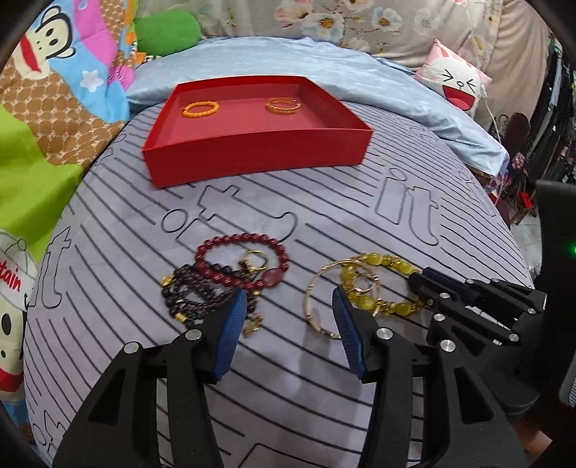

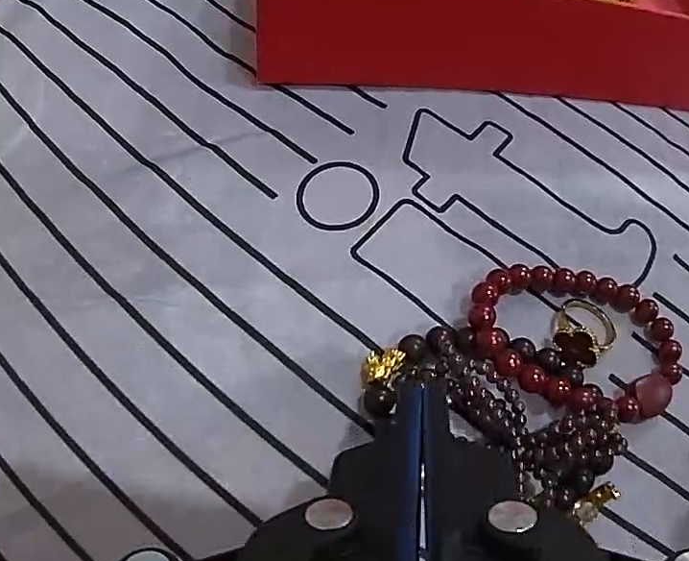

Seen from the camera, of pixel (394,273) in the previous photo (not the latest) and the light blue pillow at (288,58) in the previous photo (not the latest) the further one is the light blue pillow at (288,58) in the previous photo (not the latest).
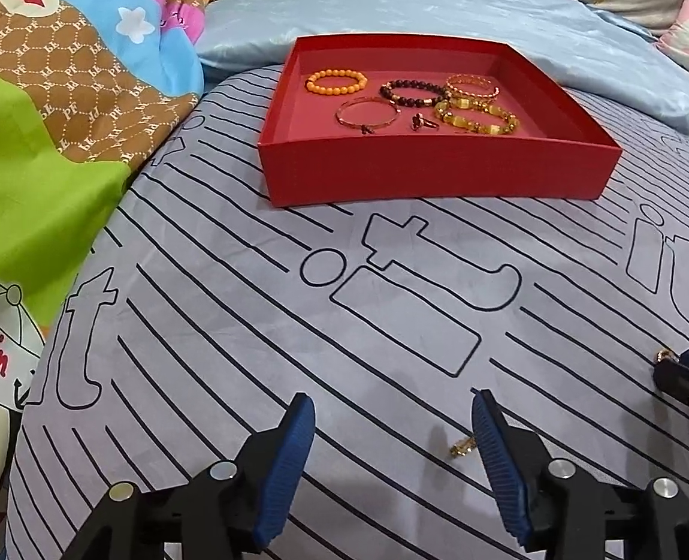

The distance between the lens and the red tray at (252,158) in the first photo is 207 mm.
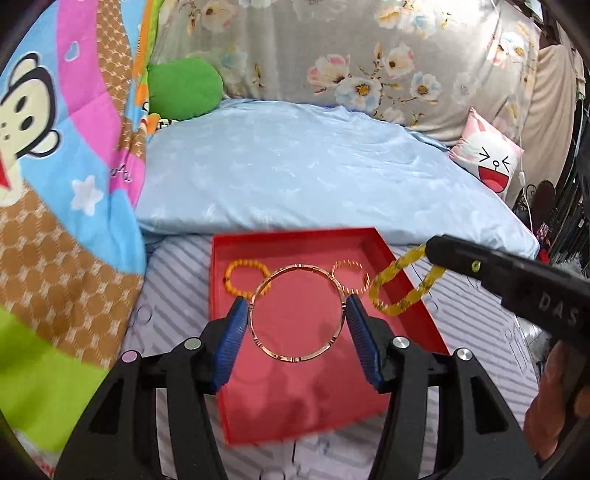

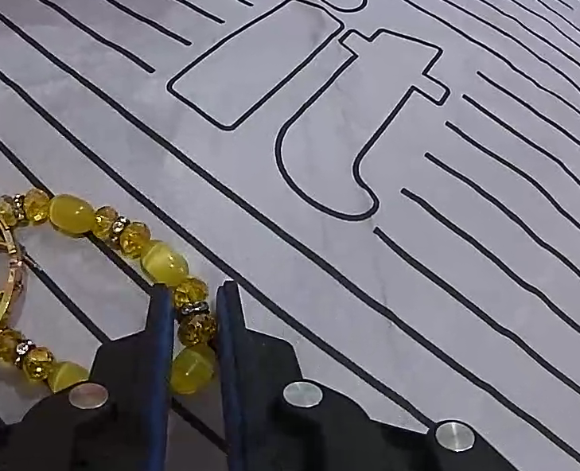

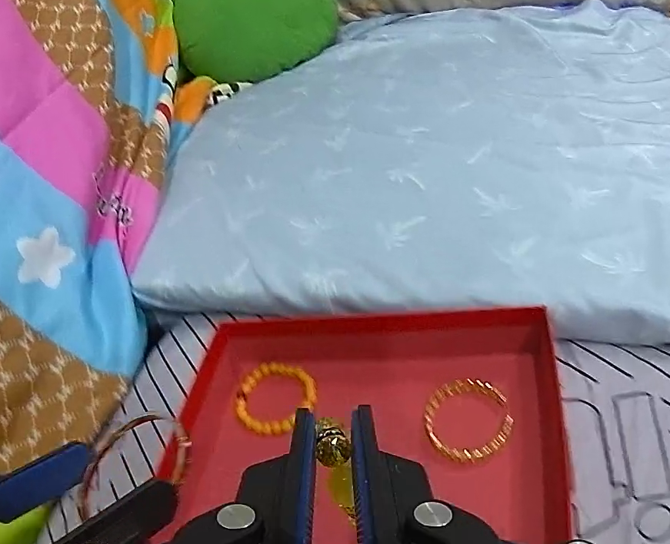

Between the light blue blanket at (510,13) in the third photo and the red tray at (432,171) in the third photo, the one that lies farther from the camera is the light blue blanket.
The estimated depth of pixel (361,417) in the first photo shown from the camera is 103 mm.
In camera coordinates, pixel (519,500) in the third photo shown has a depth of 63 mm.
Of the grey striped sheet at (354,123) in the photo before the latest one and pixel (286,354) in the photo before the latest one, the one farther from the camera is the grey striped sheet at (354,123) in the photo before the latest one.
